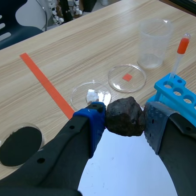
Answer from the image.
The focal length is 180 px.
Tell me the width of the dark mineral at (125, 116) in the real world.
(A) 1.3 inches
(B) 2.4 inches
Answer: A
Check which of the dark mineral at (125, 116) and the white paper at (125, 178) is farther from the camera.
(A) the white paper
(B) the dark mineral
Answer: A
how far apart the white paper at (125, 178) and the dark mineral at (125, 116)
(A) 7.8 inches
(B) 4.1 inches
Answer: A
